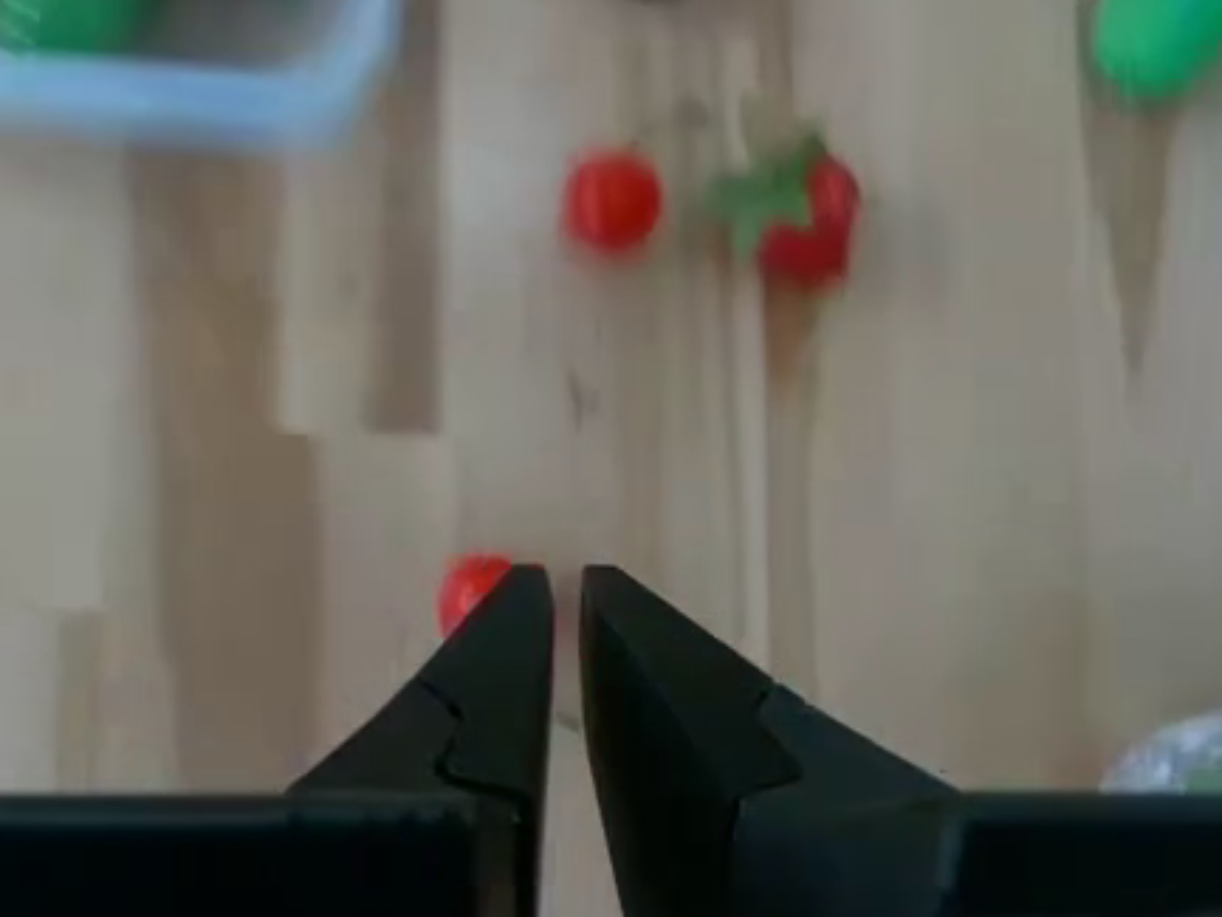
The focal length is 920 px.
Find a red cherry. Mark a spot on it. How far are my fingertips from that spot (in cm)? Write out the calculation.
Where the fingertips would meet: pixel (579, 613), depth ≈ 11.0 cm
Red cherry: pixel (611, 190), depth ≈ 23.7 cm
Ahead = object depth − fingertip depth = 23.7 − 11.0 = 12.7 cm
Right of the fingertips ≈ 2.0 cm
Down from the fingertips ≈ -8.7 cm
Distance = √(ahead² + right² + down²) = √(12.7² + 2.0² + (-8.7)²) = 15.5 cm
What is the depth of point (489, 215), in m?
0.246
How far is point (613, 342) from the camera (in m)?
0.245
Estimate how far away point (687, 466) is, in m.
0.244
